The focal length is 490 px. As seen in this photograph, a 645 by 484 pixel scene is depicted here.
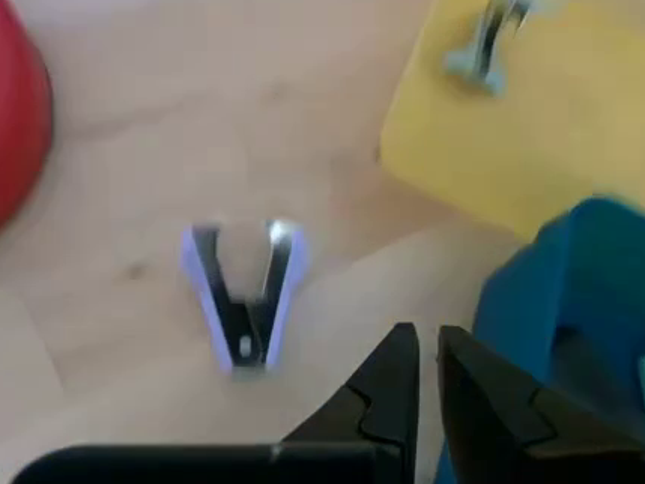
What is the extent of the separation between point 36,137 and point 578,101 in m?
0.26

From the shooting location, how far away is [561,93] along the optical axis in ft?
0.84

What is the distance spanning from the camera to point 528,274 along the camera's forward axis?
16.6 centimetres

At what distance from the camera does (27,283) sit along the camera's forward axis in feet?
0.59

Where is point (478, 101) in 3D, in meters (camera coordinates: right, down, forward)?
(0.080, -0.072, 0.243)

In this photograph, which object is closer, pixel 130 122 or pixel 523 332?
pixel 523 332

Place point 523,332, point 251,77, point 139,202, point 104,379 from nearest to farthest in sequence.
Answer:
point 523,332
point 104,379
point 139,202
point 251,77

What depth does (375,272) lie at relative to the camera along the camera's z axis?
20.5 centimetres

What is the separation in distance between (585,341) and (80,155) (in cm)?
20.5

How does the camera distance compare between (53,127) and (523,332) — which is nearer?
(523,332)

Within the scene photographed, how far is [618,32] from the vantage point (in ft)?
0.92

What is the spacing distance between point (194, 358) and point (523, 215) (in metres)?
0.16

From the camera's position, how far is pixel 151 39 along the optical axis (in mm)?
217

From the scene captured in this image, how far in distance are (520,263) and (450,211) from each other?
0.05 metres

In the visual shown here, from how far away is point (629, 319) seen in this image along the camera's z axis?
0.715ft

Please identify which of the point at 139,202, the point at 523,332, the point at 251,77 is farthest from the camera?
the point at 251,77

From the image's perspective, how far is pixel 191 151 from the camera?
0.676 feet

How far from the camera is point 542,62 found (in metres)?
0.26

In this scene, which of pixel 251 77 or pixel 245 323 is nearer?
pixel 245 323

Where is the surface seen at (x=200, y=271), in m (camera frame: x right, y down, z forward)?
(-0.041, 0.010, 0.173)

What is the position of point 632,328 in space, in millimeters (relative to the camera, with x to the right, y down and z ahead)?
(150, 42, 219)

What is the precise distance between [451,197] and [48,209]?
16.3cm

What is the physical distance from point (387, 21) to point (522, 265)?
0.476 ft
